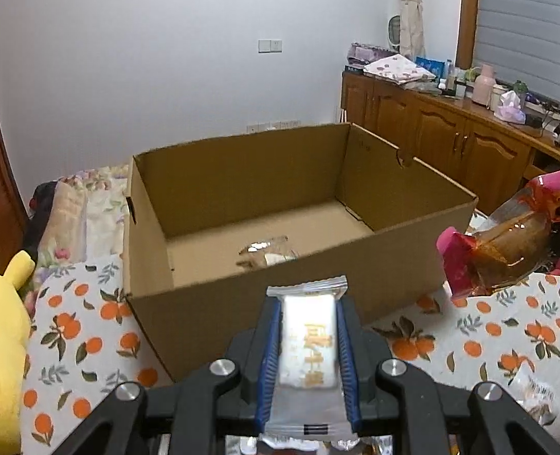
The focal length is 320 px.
lens-to-surface at column 358, row 376 distance: 75 mm
lens-to-surface at column 545, row 17 distance: 955 mm
lens-to-surface at column 183, row 250 distance: 394 mm
lens-to-surface at column 513, row 334 distance: 264 mm
lens-to-surface at column 315, row 109 distance: 2296 mm
lens-to-surface at column 286, row 353 distance: 105 mm
